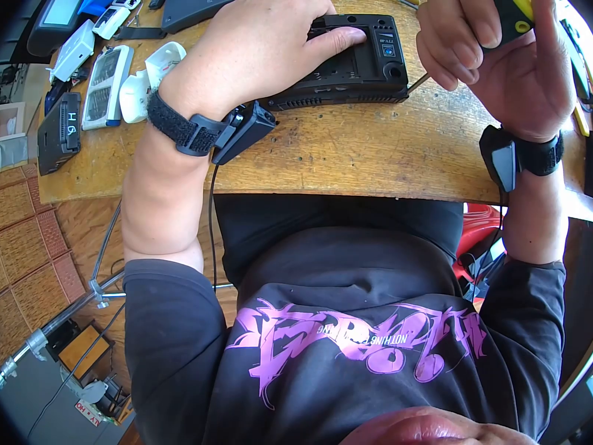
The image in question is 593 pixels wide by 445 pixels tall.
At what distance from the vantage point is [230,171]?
0.848ft

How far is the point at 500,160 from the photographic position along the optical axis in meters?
0.131

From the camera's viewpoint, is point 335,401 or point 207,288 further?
point 207,288

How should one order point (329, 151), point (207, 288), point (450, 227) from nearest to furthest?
point (329, 151) → point (207, 288) → point (450, 227)

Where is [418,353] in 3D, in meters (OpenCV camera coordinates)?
(0.146, 0.157, 0.212)

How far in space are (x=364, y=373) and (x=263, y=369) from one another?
10.9 centimetres

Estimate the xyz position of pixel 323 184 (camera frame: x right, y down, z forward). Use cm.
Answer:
(3.0, -4.2, 24.7)

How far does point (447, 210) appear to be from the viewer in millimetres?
384

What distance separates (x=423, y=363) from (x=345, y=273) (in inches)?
6.29

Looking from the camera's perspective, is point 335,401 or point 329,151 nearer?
point 335,401

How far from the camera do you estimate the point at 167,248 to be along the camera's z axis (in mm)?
246

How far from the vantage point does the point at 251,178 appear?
0.257m

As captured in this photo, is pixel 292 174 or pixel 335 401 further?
pixel 292 174

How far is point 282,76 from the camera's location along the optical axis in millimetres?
145

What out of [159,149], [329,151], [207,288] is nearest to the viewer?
[159,149]

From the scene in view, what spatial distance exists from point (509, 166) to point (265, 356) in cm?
32.0

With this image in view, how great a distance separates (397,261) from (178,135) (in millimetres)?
306

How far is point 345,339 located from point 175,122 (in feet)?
0.901

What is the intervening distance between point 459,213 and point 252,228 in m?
0.437

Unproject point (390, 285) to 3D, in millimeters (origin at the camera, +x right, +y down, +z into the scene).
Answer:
(128, 85, 282)

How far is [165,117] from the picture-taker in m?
0.131

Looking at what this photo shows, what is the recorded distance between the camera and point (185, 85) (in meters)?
0.122

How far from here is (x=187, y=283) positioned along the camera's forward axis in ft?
0.834
